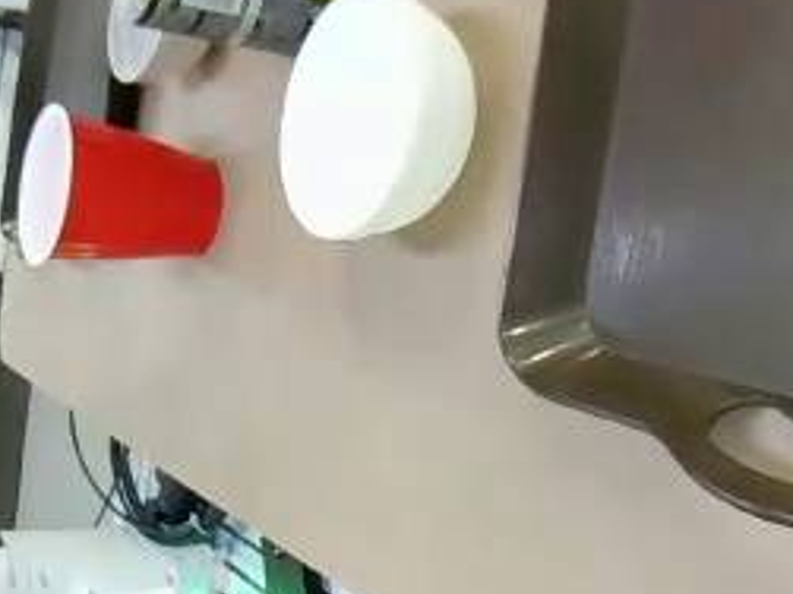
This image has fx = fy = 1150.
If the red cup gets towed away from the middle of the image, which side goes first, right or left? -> Left
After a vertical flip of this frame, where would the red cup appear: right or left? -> Left
